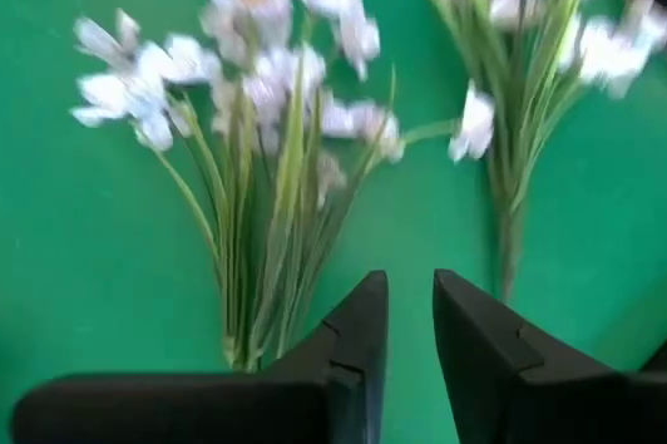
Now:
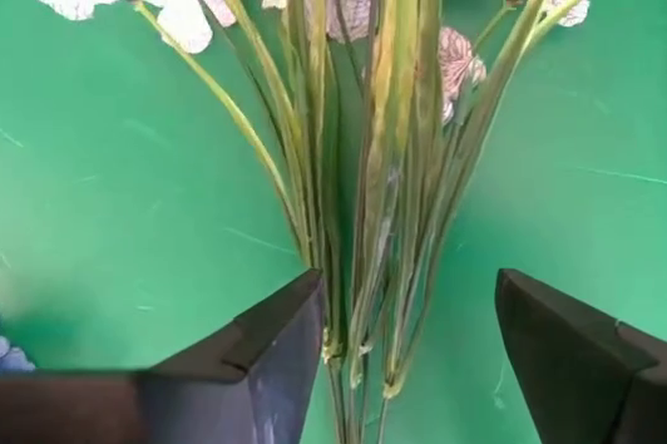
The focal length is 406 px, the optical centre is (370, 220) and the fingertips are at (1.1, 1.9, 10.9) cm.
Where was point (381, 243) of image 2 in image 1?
[275, 277]
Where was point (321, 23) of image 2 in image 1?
[249, 146]
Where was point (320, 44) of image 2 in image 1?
[247, 158]
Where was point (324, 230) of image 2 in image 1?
[237, 271]
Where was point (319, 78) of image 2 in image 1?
[244, 178]
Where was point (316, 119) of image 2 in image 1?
[239, 201]
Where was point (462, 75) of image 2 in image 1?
[330, 181]
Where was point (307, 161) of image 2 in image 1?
[232, 227]
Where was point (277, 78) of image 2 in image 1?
[217, 174]
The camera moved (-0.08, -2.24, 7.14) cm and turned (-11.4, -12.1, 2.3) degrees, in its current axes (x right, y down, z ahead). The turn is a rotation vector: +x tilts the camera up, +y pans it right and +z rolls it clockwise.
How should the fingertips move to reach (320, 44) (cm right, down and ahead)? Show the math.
In image 1: (247, 158)
Lens distortion: too large to triangulate
Depth by eye ≈ 12.5 cm
Right of the camera = (x - centre x) × depth / focal length = (320 - 370) × 12.5 / 406 = -1.5 cm
Down from the camera = (y - centre y) × depth / focal length = (44 - 220) × 12.5 / 406 = -5.4 cm
From the fingertips = (right, down, depth) - fingertips = (-1.5, -5.4, 12.5) - (1.1, 1.9, 10.9) = (-2.6, -7.3, 1.6) cm
If I closed now, would that point be between the fingertips? no
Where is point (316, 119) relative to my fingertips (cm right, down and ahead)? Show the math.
In image 1: (239, 201)
Lens distortion: small
With the camera's turn undone = (239, 201) rotated by (11.4, 12.1, -2.3) degrees = (325, 124)
Parallax in x = 325 - 316 = 9 px, too small to triangulate
Depth by eye ≈ 12.8 cm
Right of the camera = (x - centre x) × depth / focal length = (316 - 370) × 12.8 / 406 = -1.7 cm
Down from the camera = (y - centre y) × depth / focal length = (119 - 220) × 12.8 / 406 = -3.2 cm
From the fingertips = (right, down, depth) - fingertips = (-1.7, -3.2, 12.8) - (1.1, 1.9, 10.9) = (-2.8, -5.1, 1.9) cm
If I closed now, would that point be between the fingertips? no
